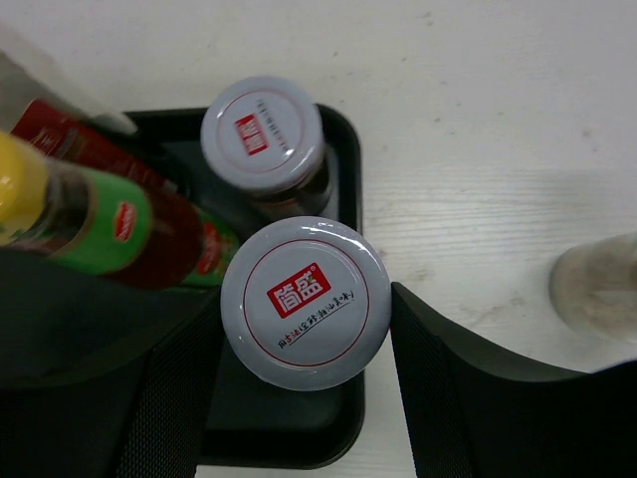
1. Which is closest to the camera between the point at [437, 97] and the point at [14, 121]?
the point at [14, 121]
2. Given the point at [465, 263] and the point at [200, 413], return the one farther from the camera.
the point at [465, 263]
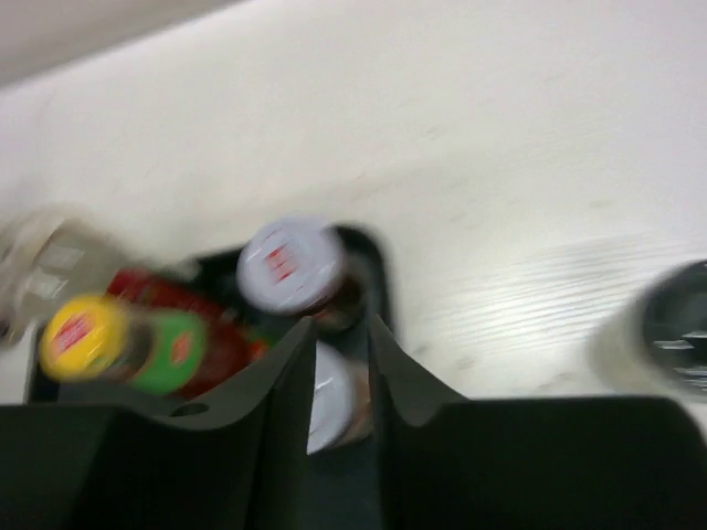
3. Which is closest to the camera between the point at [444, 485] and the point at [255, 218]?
the point at [444, 485]
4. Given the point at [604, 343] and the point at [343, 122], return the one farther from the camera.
the point at [343, 122]
